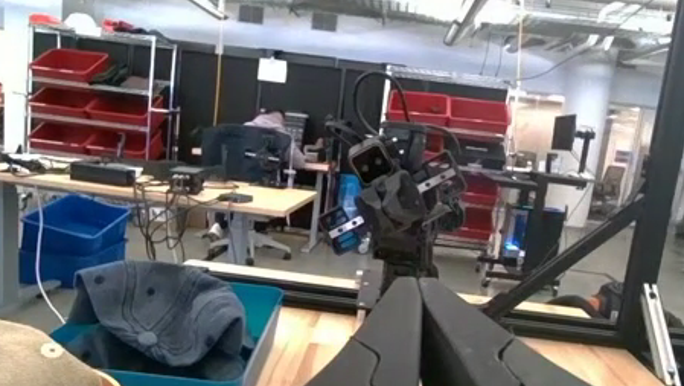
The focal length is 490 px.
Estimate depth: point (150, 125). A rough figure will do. 462 centimeters
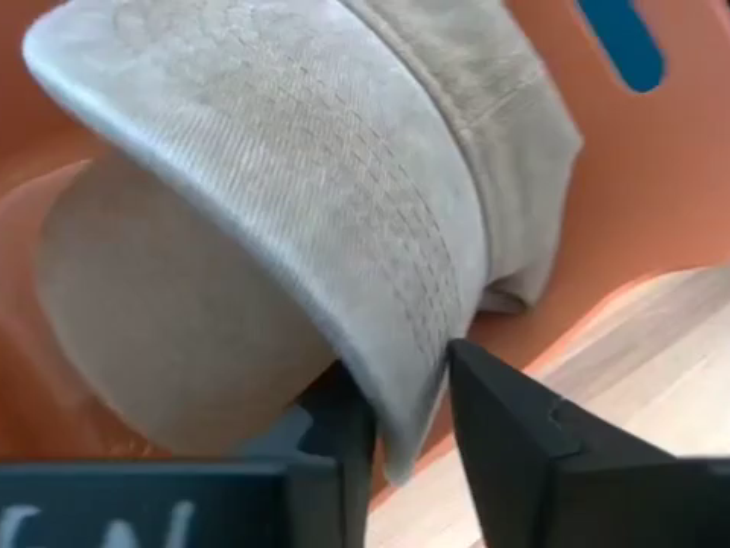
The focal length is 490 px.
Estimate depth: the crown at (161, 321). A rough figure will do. 13 centimeters
